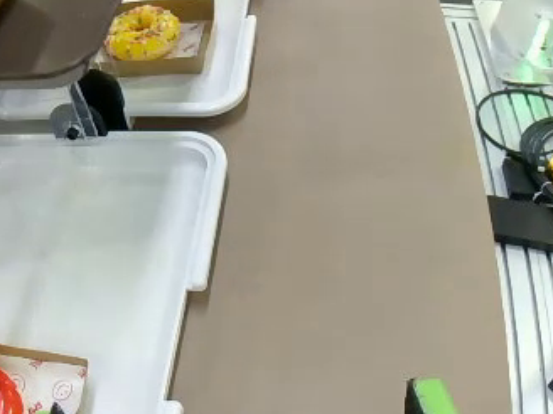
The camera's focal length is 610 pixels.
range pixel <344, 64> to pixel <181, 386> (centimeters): 46.0
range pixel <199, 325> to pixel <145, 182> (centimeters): 16.7
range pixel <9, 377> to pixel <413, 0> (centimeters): 75.8
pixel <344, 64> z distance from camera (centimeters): 74.8
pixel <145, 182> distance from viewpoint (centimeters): 58.5
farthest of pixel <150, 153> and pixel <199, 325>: pixel <150, 153>
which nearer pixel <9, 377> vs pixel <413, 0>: pixel <9, 377>
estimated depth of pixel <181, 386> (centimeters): 45.3
